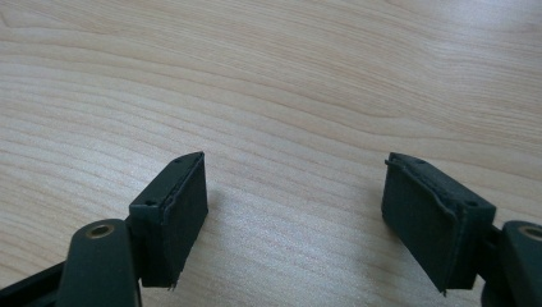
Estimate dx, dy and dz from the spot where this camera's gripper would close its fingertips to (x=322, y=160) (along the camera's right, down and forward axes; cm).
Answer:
(1.3, -0.4, 0.3)

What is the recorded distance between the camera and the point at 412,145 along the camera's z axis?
11.9 cm

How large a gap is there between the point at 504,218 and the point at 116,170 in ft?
0.498

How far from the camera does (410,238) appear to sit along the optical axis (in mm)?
76

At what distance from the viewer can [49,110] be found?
0.129 meters

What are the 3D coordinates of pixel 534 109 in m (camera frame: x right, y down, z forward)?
(0.122, -0.020, 0.128)

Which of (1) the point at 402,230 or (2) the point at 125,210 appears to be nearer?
(1) the point at 402,230

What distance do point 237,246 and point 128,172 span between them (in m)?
0.055

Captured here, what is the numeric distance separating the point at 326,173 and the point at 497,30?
0.453ft

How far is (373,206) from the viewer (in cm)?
10.5

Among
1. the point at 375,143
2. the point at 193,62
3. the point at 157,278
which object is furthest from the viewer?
the point at 193,62

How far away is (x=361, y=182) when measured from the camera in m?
0.111

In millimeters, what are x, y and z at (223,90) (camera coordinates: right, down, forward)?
(-23, -31, 135)

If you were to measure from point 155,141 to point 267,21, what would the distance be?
0.095 m

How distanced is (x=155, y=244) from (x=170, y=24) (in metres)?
0.139

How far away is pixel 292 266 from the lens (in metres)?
0.096

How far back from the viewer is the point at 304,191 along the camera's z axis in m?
0.109

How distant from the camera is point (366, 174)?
112mm

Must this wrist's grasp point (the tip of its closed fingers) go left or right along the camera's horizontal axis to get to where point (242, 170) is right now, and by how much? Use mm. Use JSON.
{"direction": "left", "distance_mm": 20}

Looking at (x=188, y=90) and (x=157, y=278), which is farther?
(x=188, y=90)

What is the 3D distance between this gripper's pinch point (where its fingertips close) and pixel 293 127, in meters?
0.021

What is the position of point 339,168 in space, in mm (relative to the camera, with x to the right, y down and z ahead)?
(28, 6, 114)

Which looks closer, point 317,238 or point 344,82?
point 317,238

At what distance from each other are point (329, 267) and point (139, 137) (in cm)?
9.4

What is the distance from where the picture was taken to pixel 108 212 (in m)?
0.105

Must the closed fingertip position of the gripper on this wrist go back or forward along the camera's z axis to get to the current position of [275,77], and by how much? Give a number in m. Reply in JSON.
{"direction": "forward", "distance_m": 0.026}

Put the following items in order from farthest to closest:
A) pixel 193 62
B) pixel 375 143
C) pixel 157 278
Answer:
pixel 193 62 > pixel 375 143 > pixel 157 278
